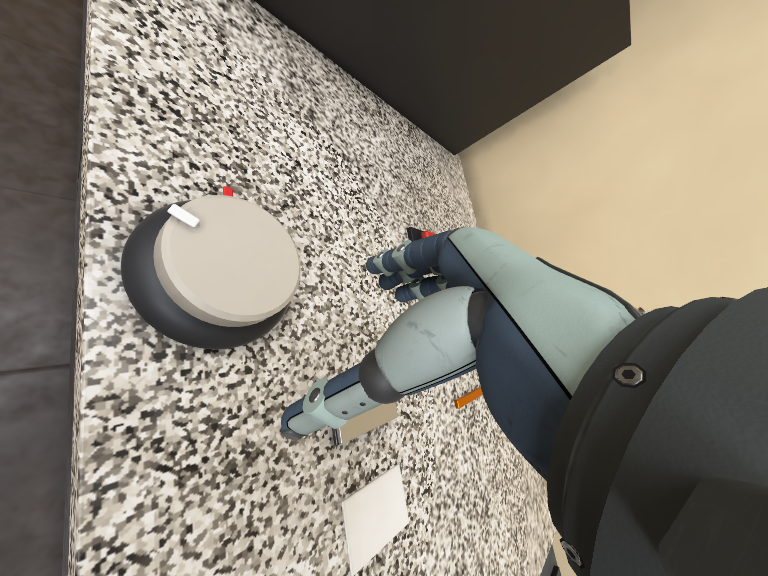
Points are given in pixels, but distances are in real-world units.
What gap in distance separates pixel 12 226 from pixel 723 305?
1.250 metres

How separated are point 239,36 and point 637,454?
49.1 cm

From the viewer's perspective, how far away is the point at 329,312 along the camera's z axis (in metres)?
0.336

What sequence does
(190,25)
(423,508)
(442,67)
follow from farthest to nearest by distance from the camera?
(442,67), (423,508), (190,25)

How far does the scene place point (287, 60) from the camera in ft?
1.303

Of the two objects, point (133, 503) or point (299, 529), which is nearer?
point (133, 503)

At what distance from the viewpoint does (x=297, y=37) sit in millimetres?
426

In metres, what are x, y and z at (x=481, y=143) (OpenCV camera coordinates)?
(0.274, -0.406, 0.813)

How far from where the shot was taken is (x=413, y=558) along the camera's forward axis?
0.331m

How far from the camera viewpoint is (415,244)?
5.56 inches

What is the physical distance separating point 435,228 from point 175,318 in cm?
48.1

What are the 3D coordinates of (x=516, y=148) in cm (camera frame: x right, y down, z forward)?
(34.3, -36.1, 74.9)

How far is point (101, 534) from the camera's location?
0.559 feet

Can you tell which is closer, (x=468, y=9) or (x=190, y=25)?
(x=190, y=25)

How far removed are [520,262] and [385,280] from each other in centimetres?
11.1

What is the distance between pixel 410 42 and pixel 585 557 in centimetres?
61.1

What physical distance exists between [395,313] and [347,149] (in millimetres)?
261

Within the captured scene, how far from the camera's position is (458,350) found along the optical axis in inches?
3.07

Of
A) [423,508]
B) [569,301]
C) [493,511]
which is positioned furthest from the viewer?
[493,511]

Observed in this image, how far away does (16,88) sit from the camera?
0.825 metres

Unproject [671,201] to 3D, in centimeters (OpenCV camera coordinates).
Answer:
(55.2, -16.6, 55.5)

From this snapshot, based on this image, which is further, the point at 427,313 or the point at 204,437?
the point at 204,437

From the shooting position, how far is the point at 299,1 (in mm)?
390
